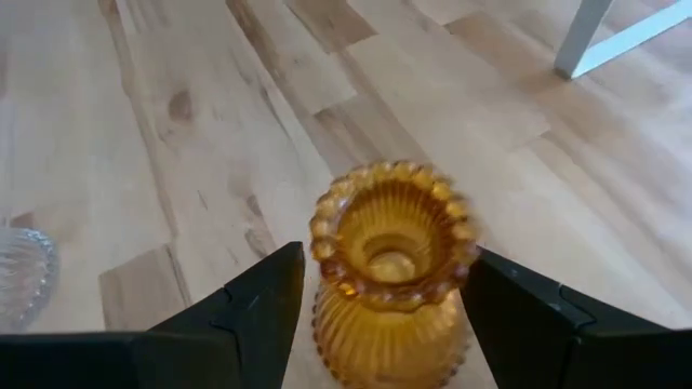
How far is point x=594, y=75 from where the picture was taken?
about 22.7 centimetres
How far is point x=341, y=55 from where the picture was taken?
about 25.9 centimetres
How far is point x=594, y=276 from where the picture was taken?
about 16.1 centimetres
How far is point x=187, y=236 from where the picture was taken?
about 19.1 centimetres
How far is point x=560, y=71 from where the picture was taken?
about 23.1 centimetres
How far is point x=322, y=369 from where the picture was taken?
about 15.5 centimetres
